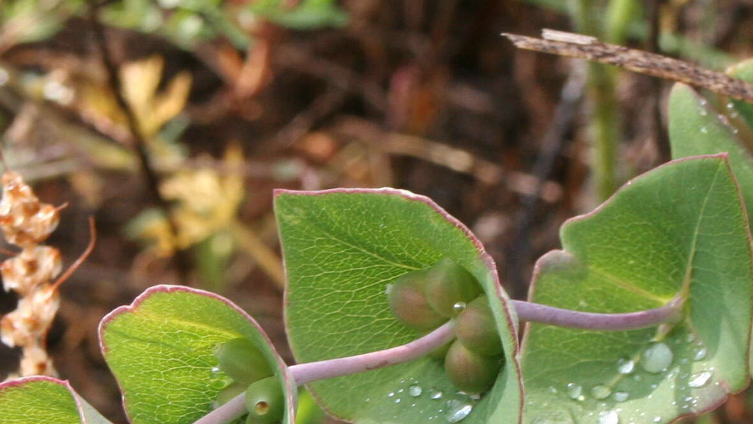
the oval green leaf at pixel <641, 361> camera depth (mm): 367
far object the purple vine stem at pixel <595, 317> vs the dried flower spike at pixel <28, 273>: dried flower spike
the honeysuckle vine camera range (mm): 371
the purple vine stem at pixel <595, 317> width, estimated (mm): 3
